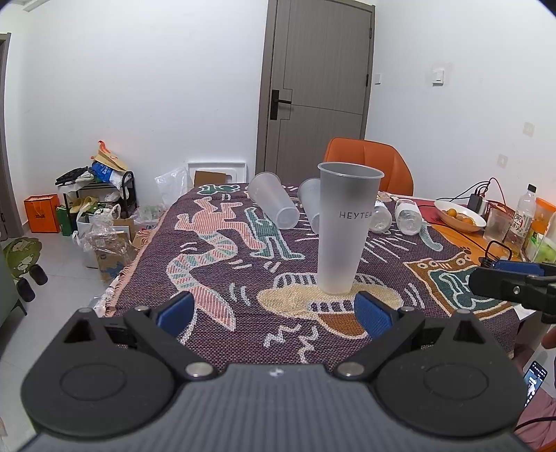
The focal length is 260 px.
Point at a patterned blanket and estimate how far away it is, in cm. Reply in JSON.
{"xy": [261, 308], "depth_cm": 32.7}
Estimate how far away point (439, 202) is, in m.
0.73
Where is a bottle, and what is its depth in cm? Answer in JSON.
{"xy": [381, 218], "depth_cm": 53.5}
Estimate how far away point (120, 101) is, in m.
1.50
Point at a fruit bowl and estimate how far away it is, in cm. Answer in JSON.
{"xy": [441, 206], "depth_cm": 72.1}
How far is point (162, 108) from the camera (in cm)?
159.5
